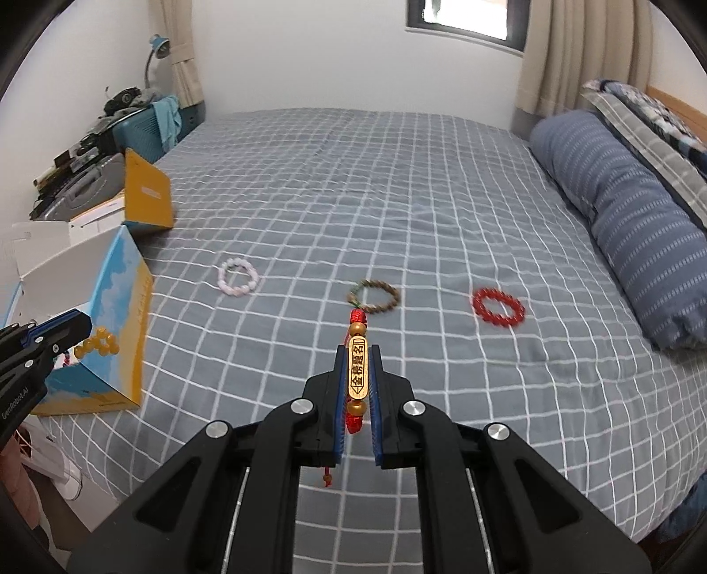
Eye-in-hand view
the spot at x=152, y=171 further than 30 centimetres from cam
Yes.
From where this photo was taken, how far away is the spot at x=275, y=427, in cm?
6.4 centimetres.
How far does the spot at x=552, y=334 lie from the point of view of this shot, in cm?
30.4 centimetres.
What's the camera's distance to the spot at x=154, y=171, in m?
0.377 metres.
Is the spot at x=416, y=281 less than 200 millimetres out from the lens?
No.
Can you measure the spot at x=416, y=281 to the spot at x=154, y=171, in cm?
52.0 centimetres.
